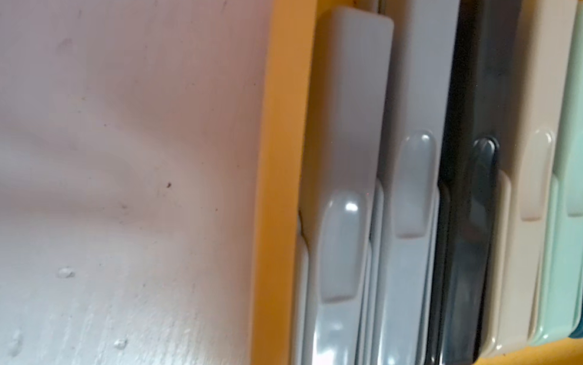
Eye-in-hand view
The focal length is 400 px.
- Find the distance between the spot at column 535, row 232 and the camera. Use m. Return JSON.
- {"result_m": 0.146}
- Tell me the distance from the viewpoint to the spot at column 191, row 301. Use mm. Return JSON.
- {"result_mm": 148}
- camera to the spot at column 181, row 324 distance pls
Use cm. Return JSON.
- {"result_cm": 14.9}
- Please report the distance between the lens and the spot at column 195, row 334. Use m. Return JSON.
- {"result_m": 0.151}
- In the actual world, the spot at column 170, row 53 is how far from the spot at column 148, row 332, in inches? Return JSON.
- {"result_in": 3.5}
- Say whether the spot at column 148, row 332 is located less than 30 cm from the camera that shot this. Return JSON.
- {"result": true}
